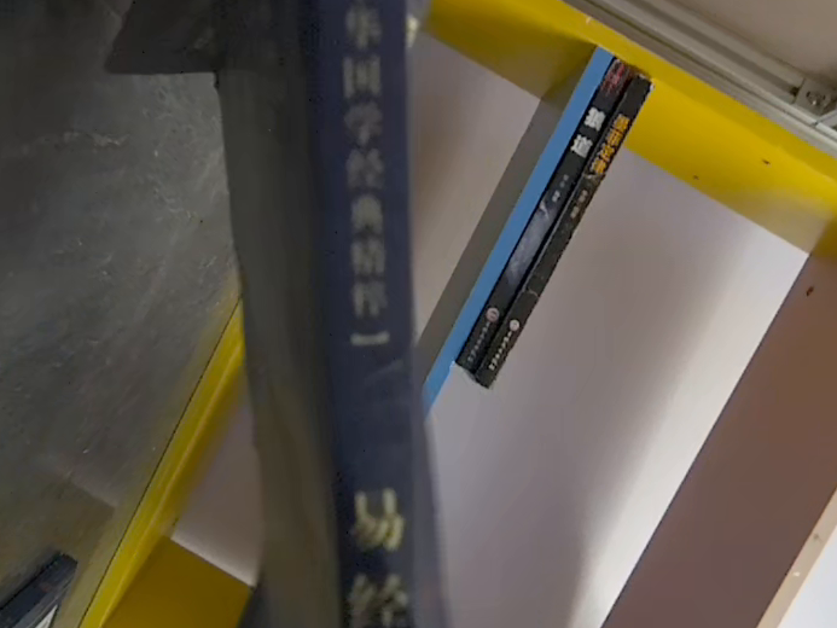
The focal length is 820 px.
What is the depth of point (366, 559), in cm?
7.1
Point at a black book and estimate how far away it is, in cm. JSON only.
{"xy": [638, 88], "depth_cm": 51.1}
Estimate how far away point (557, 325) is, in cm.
75.4
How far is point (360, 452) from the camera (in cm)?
7.0
